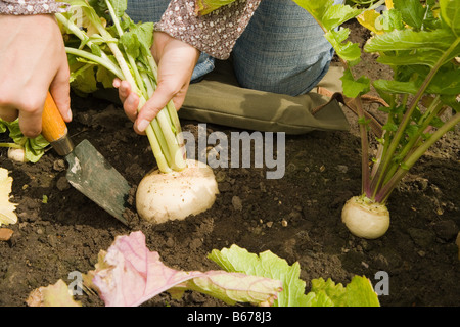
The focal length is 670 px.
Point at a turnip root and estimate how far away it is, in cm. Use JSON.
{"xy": [176, 193], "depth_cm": 89.1}
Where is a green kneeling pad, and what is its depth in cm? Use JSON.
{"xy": [258, 105], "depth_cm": 101.8}
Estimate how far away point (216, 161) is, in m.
0.98
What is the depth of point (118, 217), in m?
0.88
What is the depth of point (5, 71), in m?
0.74
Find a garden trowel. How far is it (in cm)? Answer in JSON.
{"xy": [86, 165], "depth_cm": 89.6}
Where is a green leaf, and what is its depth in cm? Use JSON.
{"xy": [265, 270], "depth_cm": 76.1}
